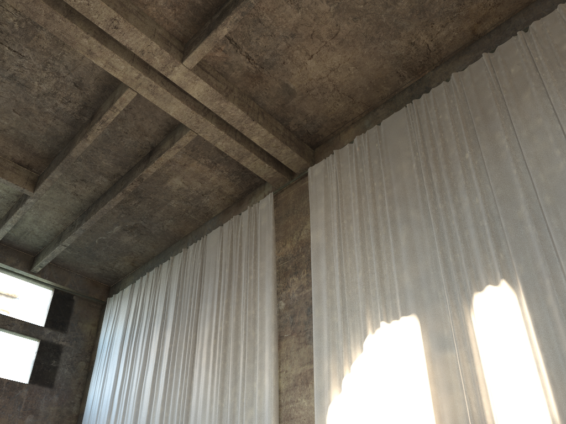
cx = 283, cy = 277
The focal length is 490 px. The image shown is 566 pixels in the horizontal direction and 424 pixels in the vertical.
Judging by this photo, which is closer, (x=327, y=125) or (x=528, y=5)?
(x=528, y=5)

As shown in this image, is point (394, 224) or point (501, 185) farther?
point (394, 224)

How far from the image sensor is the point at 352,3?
8.25m

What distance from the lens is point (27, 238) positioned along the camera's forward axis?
1418cm

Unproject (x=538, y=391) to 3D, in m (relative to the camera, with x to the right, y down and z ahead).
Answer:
(3.02, 1.35, 5.75)

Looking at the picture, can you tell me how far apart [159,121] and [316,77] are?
3.49 metres

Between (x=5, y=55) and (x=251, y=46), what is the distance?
462cm

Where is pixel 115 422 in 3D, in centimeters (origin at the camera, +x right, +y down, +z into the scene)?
(-433, 375, 1254)

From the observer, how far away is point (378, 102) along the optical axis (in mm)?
9998

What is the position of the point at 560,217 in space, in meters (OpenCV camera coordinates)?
(3.62, -0.78, 6.33)

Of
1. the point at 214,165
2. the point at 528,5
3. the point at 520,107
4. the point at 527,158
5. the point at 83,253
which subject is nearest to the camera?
the point at 527,158

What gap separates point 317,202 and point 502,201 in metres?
3.94

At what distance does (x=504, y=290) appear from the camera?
6.44 m

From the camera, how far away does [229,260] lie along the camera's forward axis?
1156 cm

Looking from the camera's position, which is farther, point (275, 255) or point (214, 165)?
point (214, 165)

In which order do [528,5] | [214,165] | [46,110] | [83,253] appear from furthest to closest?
1. [83,253]
2. [214,165]
3. [46,110]
4. [528,5]

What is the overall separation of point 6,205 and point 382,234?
398 inches

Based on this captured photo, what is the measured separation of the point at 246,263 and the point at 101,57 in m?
4.92

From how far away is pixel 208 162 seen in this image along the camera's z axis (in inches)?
452

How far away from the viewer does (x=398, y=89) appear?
973cm

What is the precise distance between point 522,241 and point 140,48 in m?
6.91

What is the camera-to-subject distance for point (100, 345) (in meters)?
14.9

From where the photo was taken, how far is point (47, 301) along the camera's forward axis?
40.8m
